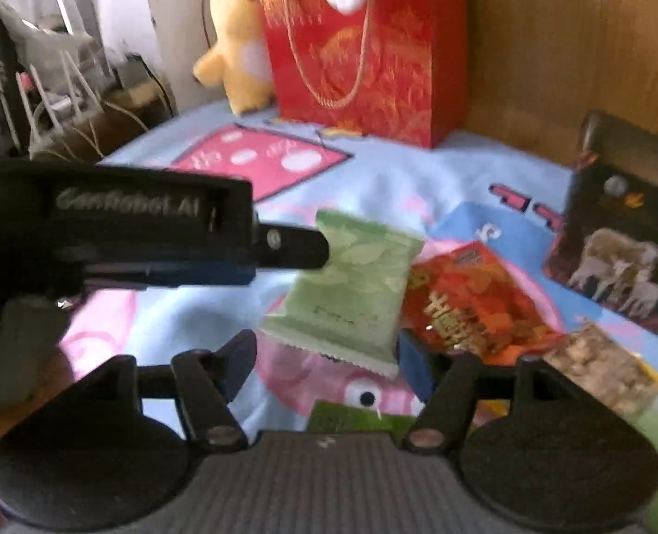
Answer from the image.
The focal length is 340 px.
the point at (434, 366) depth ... 90 millimetres
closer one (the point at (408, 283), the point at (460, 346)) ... the point at (460, 346)
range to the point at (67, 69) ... 436 millimetres
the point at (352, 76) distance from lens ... 299 millimetres
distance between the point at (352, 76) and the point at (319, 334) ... 264 millimetres
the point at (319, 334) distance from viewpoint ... 147 millimetres
